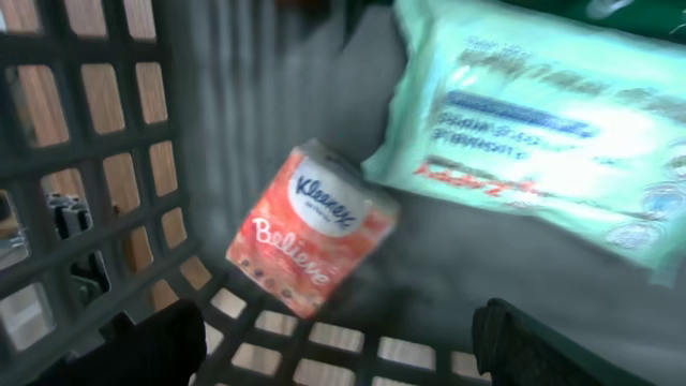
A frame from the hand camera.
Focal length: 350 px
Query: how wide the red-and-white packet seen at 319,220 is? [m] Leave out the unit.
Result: 0.05
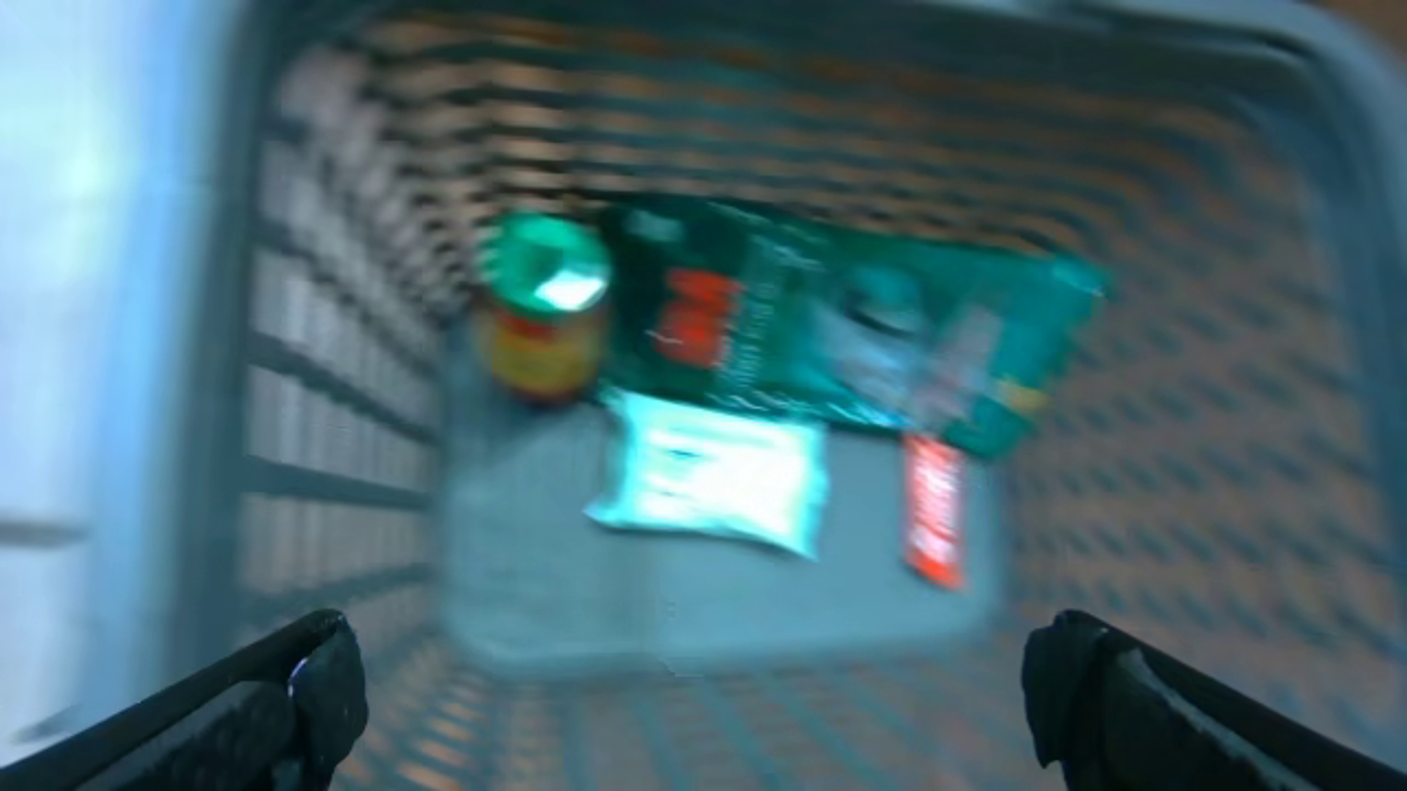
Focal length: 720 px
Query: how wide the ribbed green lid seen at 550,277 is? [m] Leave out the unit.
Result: 0.05
